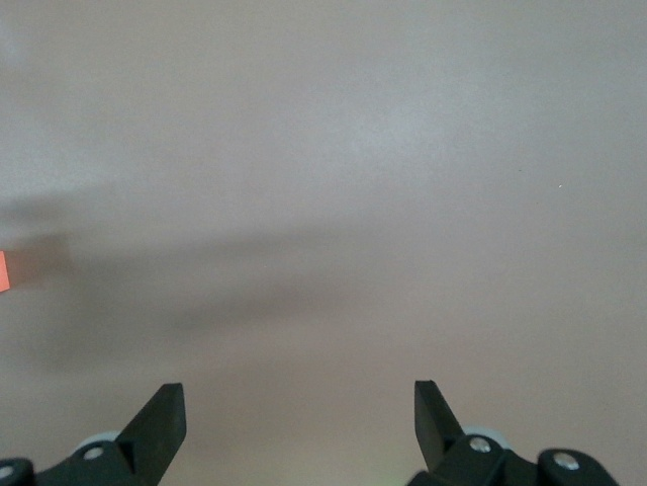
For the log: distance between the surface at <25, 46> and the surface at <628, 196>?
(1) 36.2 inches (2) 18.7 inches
(1) 36.2 inches
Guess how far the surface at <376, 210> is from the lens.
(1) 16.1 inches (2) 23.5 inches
(2) 23.5 inches
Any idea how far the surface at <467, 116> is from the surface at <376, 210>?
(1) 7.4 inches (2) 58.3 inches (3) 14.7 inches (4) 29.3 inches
(1) 7.4 inches
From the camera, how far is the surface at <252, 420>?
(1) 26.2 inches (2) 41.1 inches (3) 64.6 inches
(1) 26.2 inches
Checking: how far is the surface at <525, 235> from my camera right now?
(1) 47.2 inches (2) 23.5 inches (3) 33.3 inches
(2) 23.5 inches
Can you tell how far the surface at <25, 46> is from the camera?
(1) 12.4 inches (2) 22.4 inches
(2) 22.4 inches
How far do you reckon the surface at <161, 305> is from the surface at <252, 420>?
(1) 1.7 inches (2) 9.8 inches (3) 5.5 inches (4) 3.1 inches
(2) 9.8 inches
